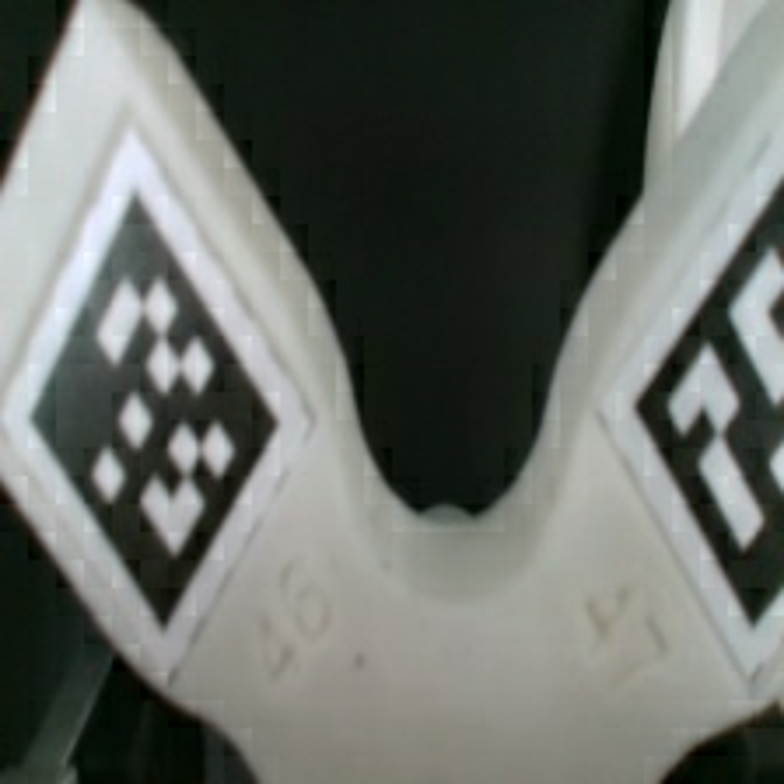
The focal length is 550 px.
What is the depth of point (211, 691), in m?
0.06
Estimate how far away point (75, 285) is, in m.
0.05
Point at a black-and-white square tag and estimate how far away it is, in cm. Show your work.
Pixel: (145, 397)
Opposite edges: (33, 469), (262, 333)
Size in pixels = √((262 - 33)² + (469 - 333)²) = 266 px
Physical size ≈ 2.5 cm
Distance = focal length · physical size / size in pixels = 550 · 2.5 / 266 = 5.2 cm
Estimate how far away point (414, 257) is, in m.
0.12
